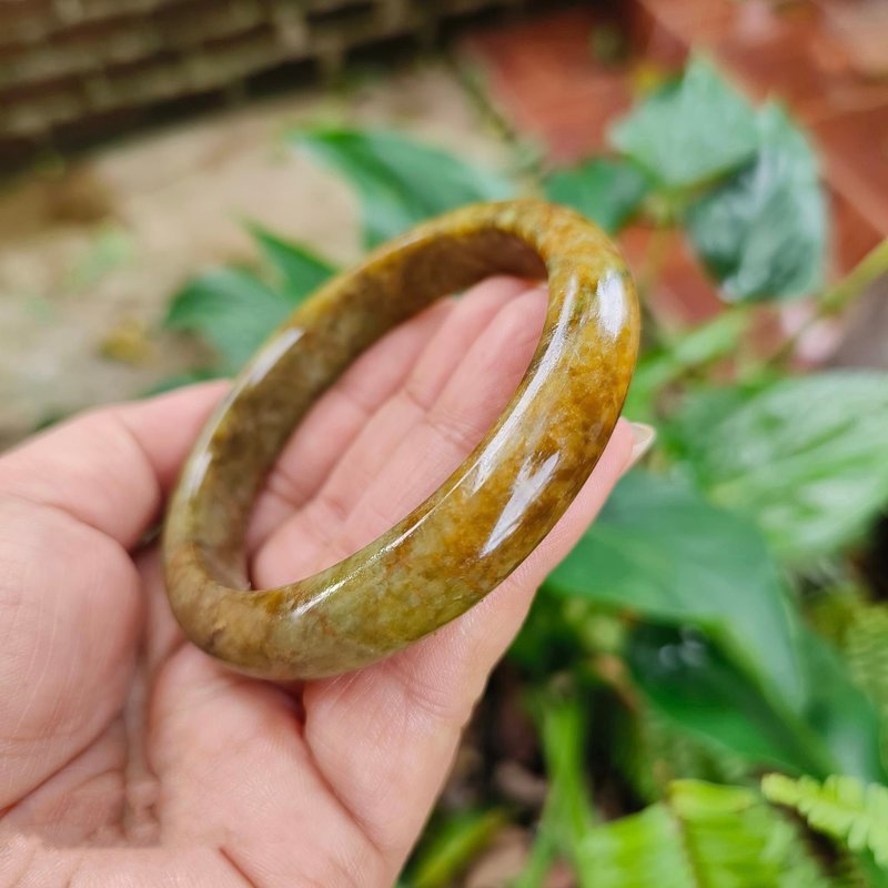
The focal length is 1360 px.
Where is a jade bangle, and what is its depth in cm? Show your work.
Position in the image: (463, 503)
Edge pixels: (207, 649), (609, 243)
Size in pixels = √((609 − 207)² + (649 − 243)²) = 571 px
True size ≈ 7.2 cm
Distance from the camera = focal length × true size / size in pixels = 1360 × 7.2 / 571 = 17.1 cm
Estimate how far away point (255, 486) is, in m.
0.21
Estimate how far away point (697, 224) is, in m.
0.24
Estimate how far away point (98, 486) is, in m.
0.20
